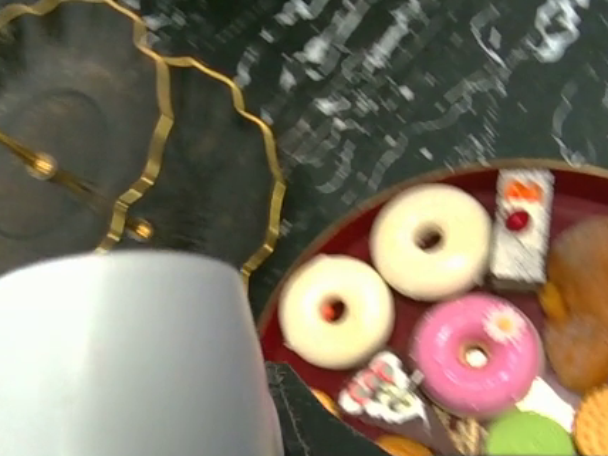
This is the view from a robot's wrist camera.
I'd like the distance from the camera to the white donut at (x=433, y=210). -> 36.4 cm
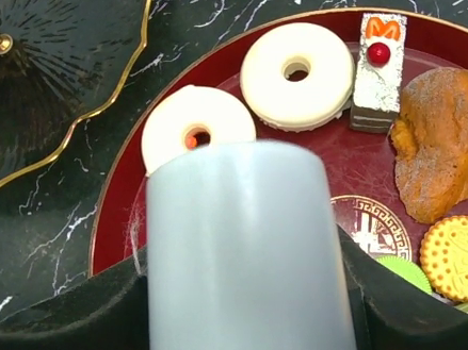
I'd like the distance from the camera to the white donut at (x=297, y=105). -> 27.1 cm
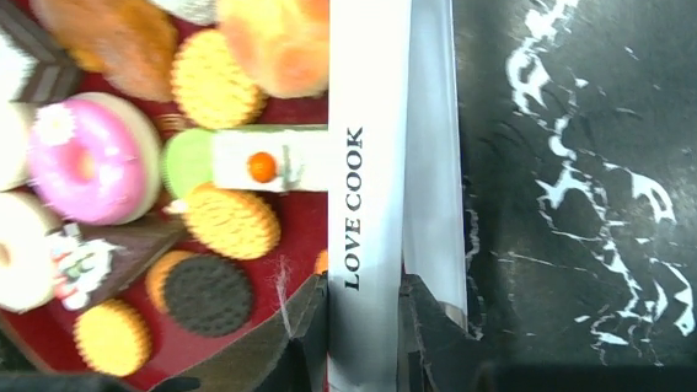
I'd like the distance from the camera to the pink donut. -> 26.0 cm
